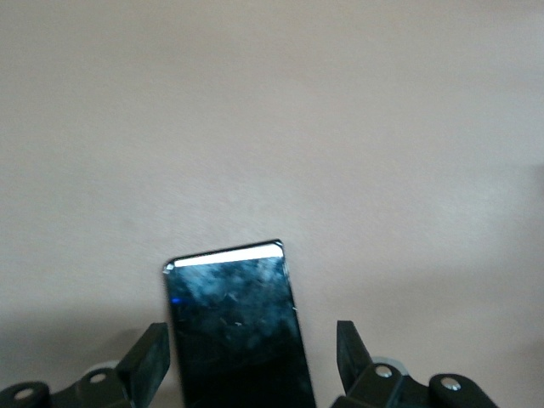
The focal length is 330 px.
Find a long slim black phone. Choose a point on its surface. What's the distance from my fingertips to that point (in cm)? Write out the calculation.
Where the fingertips would meet: at (253, 332), depth ≈ 16.4 cm
Long slim black phone: at (235, 323), depth ≈ 19.5 cm
Forward = object depth - fingertip depth = 19.5 - 16.4 = 3.1 cm
Right of the fingertips ≈ -1.3 cm
Down from the fingertips ≈ 0.6 cm
Distance = √(forward² + right² + down²) = √(3.1² + (-1.3)² + 0.6²) = 3.4 cm
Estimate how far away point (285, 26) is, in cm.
25.5
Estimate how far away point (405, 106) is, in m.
0.274
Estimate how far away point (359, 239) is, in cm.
23.5
